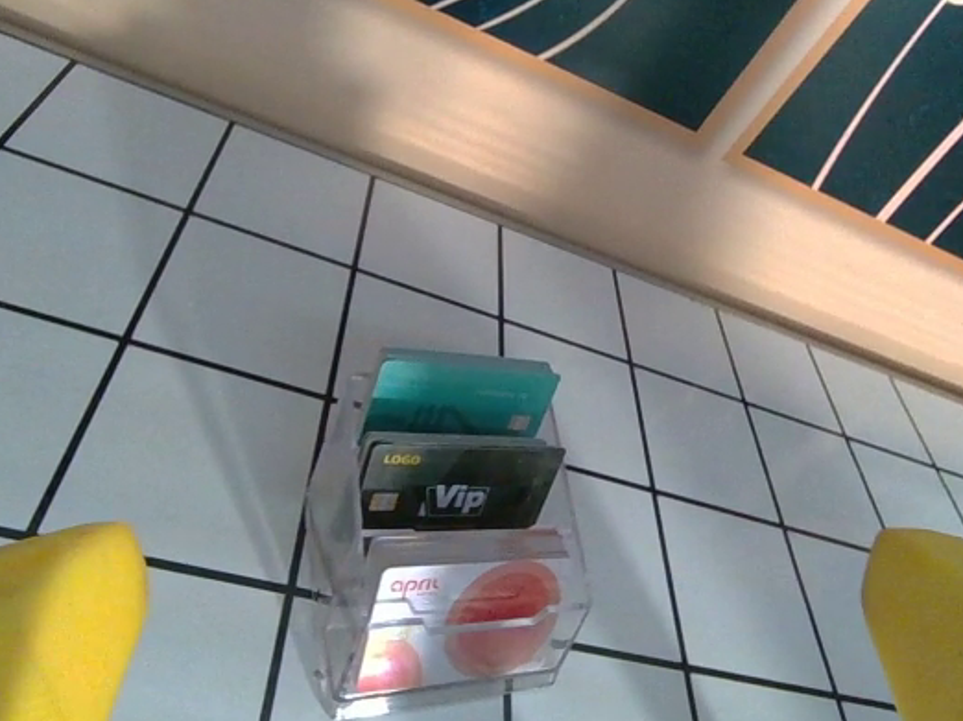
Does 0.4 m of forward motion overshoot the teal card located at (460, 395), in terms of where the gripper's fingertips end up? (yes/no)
yes
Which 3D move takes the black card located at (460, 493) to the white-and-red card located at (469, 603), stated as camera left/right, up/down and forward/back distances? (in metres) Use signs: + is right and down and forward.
+0.005, +0.036, -0.026
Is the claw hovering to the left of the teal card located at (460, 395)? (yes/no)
no
